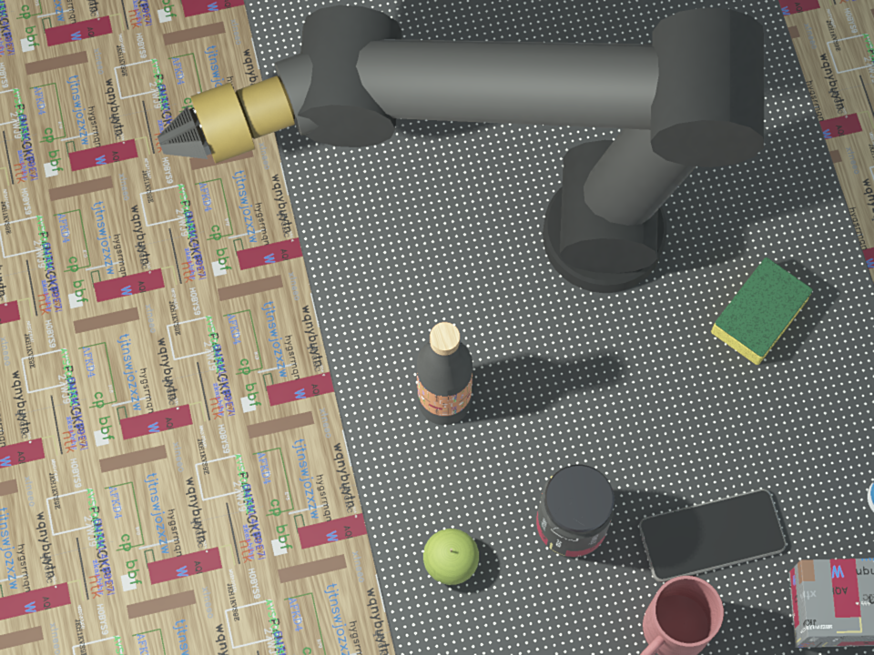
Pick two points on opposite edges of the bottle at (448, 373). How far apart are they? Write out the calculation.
Real span: about 5.8 cm
Edge pixels: (417, 373), (472, 373)
Apparent span = 472 - 417 = 55 px
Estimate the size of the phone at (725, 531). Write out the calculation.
Real span: about 15.3 cm
Edge pixels: (646, 551), (778, 518)
Apparent span = sqrt((778 - 646)^2 + (551 - 518)^2) = 136 px
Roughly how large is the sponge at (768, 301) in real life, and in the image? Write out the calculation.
Real span: about 10.9 cm
Edge pixels: (733, 348), (790, 273)
Apparent span = sqrt((790 - 733)^2 + (348 - 273)^2) = 94 px
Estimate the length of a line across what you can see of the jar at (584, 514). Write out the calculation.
Real span: about 7.7 cm
Edge pixels: (540, 497), (609, 524)
Apparent span = sqrt((609 - 540)^2 + (524 - 497)^2) = 74 px
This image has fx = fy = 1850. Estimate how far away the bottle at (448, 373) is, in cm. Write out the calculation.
Distance = focal length * real span / apparent span = 1850 * 5.8 / 55 = 195.1 cm
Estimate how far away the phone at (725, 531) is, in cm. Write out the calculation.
Distance = focal length * real span / apparent span = 1850 * 15.3 / 136 = 208.1 cm
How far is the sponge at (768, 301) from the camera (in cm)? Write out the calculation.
Distance = focal length * real span / apparent span = 1850 * 10.9 / 94 = 214.5 cm
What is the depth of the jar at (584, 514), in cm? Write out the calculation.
Distance = focal length * real span / apparent span = 1850 * 7.7 / 74 = 192.5 cm
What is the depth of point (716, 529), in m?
2.053
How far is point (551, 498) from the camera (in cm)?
194.6
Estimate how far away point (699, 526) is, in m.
2.054
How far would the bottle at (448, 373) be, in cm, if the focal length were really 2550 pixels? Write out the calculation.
Distance = focal length * real span / apparent span = 2550 * 5.8 / 55 = 268.9 cm
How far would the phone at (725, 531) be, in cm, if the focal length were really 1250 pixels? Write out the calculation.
Distance = focal length * real span / apparent span = 1250 * 15.3 / 136 = 140.6 cm
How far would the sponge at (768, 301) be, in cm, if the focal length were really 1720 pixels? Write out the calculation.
Distance = focal length * real span / apparent span = 1720 * 10.9 / 94 = 199.4 cm
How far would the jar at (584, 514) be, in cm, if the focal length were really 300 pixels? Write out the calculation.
Distance = focal length * real span / apparent span = 300 * 7.7 / 74 = 31.2 cm
